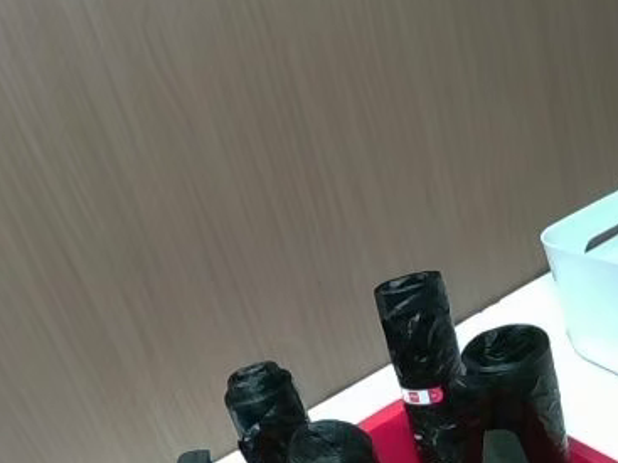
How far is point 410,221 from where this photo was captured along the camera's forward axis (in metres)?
0.65

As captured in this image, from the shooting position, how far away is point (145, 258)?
0.54 metres

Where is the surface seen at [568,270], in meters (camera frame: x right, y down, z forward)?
(0.210, 0.031, 0.532)

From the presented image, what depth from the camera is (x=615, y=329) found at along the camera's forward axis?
0.51 meters

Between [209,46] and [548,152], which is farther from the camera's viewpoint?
[548,152]

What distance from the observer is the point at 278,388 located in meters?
0.39

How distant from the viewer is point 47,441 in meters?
0.53

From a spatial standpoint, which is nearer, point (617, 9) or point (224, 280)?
point (224, 280)

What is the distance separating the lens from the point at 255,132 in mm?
568

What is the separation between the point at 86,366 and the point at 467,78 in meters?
0.44

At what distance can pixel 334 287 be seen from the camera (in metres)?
0.62

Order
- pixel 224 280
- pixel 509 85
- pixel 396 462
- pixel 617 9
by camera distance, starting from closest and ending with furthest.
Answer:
pixel 396 462 < pixel 224 280 < pixel 509 85 < pixel 617 9

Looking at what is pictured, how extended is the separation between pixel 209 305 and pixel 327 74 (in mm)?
226

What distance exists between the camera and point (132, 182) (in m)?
0.53

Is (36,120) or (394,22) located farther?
(394,22)

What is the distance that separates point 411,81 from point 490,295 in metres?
0.25

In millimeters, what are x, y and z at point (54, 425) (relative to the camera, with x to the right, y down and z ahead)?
(-203, 155, 529)

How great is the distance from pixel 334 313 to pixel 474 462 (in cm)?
22.6

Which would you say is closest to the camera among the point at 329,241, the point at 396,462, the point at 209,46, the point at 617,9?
the point at 396,462

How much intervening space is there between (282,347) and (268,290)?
0.188ft

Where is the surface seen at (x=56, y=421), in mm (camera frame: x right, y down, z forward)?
(-202, 152, 529)

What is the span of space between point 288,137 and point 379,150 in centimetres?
9.3

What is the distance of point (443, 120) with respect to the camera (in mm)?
647
